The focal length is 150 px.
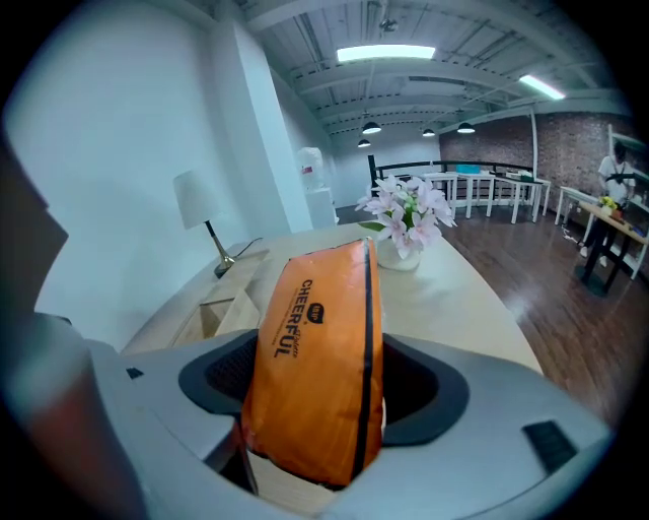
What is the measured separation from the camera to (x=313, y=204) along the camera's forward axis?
1.580 m

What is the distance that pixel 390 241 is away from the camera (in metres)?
0.306

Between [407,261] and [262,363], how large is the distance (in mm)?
320

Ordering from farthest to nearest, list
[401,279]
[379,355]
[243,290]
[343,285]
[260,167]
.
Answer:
[260,167], [401,279], [243,290], [343,285], [379,355]

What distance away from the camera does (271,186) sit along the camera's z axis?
3.077 ft

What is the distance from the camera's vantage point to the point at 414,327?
0.209 meters

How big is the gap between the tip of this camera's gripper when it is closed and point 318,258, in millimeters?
58

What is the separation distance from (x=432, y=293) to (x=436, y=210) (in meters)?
0.153

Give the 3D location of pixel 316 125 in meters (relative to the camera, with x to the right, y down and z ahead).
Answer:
(-0.180, -3.617, 3.396)

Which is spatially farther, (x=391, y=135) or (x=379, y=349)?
(x=391, y=135)

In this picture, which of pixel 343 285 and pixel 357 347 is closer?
pixel 357 347

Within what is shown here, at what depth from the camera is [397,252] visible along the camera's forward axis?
30.5 centimetres

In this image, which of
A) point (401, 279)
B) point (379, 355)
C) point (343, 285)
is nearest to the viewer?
point (379, 355)

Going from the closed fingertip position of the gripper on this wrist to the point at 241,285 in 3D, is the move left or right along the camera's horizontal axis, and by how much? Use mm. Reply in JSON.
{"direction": "left", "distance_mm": 161}

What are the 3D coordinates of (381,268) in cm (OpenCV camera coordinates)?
(14.0, 2.5, 35.5)

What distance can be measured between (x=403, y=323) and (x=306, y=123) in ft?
13.146

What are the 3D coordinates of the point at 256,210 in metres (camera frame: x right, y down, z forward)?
(-0.486, -0.343, 1.025)

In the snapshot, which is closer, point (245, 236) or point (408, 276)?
point (408, 276)

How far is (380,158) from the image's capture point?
14.732 feet

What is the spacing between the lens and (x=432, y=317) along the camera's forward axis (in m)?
0.213

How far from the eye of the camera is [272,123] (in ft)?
2.961

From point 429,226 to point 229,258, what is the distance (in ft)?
2.054

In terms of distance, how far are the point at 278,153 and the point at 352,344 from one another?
1279 millimetres

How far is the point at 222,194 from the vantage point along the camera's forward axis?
792 mm

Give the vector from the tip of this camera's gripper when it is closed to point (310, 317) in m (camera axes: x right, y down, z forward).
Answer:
(-0.002, -0.013, -0.007)

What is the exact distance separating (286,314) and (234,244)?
3.028 feet

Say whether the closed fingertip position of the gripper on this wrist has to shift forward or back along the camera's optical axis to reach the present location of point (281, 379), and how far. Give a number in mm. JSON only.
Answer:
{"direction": "back", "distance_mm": 28}
